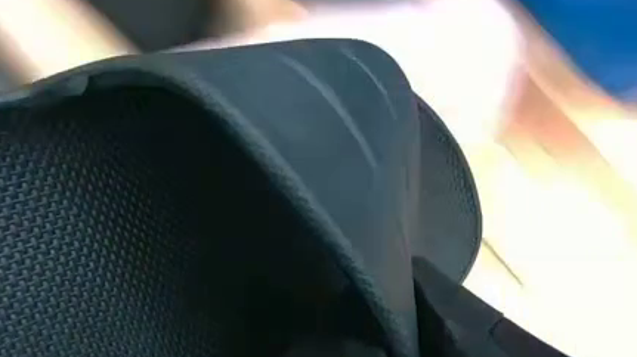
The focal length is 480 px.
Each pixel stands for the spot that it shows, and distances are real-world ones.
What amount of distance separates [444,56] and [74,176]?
257mm

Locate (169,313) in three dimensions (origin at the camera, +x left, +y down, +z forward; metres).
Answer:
(0.039, 0.036, 0.130)

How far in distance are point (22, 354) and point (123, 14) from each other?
320 mm

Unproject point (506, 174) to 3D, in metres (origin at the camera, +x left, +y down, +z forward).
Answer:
(-0.126, -0.003, 0.315)

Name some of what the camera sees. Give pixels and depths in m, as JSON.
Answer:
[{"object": "black slide", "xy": [142, 226], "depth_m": 0.124}]

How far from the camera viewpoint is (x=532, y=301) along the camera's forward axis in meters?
0.307

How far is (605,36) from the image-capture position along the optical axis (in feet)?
0.952

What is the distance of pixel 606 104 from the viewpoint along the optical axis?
0.298 m

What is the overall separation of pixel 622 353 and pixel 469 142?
0.556 ft

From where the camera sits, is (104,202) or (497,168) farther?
(497,168)

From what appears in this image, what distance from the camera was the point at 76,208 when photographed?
0.384 feet

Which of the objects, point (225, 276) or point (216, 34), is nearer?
point (225, 276)

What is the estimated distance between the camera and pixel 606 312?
0.294 meters

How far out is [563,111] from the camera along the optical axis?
0.305 metres

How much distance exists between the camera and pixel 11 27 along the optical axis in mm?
421

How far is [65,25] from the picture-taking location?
40.7 cm

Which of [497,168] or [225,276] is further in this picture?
[497,168]

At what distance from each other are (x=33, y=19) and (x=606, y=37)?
43.2 cm
